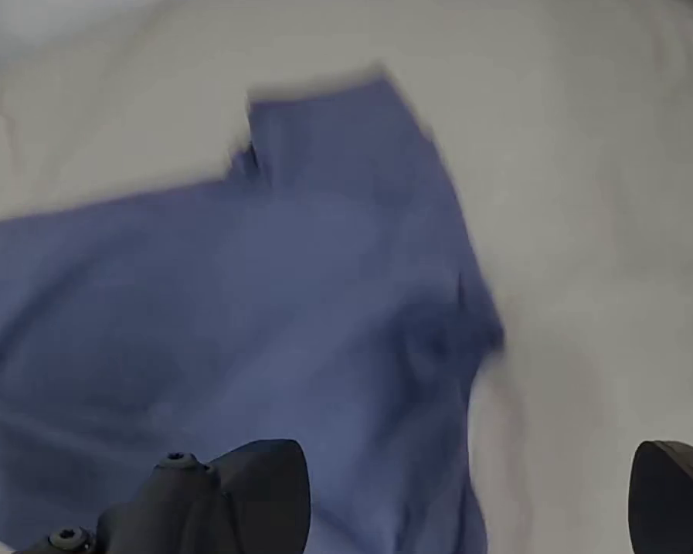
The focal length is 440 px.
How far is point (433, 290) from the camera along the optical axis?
1.041 ft

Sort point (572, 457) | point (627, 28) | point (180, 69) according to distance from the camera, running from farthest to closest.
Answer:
1. point (180, 69)
2. point (627, 28)
3. point (572, 457)

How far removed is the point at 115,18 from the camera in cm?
97.7

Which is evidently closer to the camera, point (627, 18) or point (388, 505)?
point (388, 505)

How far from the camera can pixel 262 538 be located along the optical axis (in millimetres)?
92

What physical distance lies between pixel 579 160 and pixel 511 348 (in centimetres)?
20.9

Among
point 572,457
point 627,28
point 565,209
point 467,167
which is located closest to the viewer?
point 572,457

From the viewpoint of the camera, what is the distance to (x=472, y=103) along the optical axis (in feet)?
1.453

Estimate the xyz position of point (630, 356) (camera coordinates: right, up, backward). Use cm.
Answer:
(19.5, -6.0, -25.9)

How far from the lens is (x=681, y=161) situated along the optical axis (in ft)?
1.095

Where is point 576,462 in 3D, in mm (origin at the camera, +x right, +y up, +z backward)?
(138, -121, -234)

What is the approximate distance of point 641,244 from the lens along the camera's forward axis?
0.990ft

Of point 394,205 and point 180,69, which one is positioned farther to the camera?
point 180,69

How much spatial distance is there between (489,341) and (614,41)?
1.650 ft

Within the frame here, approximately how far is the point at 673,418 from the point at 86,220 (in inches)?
22.85

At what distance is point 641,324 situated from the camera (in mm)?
268

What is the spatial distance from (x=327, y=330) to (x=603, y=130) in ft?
1.115

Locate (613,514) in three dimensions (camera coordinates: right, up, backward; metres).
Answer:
(0.153, -0.152, -0.210)

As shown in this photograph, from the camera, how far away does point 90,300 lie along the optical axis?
389mm

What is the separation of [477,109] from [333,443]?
36.1 centimetres

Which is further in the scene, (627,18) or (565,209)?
(627,18)

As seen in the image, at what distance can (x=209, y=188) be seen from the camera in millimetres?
442

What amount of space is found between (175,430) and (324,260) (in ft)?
0.580
